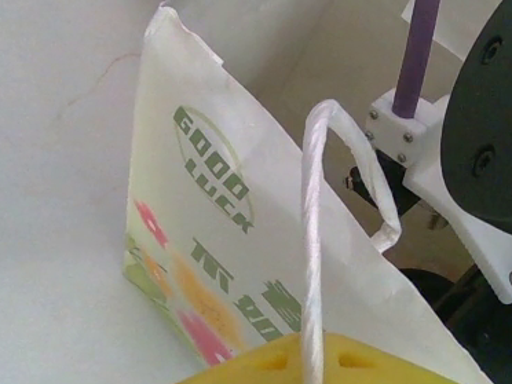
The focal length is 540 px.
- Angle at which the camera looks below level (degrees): 64
